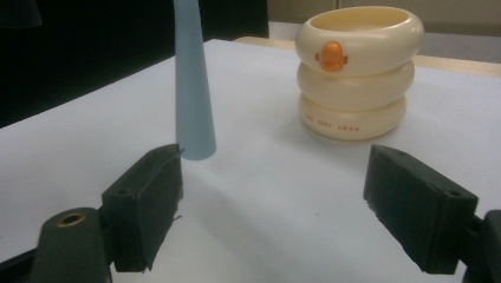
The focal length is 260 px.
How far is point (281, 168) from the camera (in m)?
0.229
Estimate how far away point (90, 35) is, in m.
0.566
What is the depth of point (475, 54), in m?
1.324
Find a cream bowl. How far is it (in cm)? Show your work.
Location: (359, 40)
Opposite edges: (295, 40), (422, 40)
Apparent size = 422 - 295 = 127 px
Real size ≈ 9.8 cm
Depth = focal length · real size / apparent size = 260 · 9.8 / 127 = 20.1 cm
